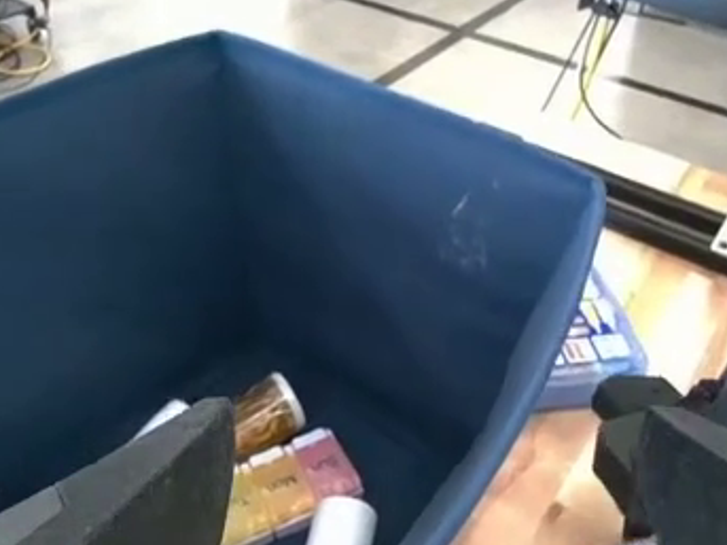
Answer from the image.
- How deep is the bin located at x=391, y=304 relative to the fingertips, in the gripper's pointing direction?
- 32.0 cm
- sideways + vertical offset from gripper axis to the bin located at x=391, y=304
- Left by 0.1 cm / down by 9.2 cm
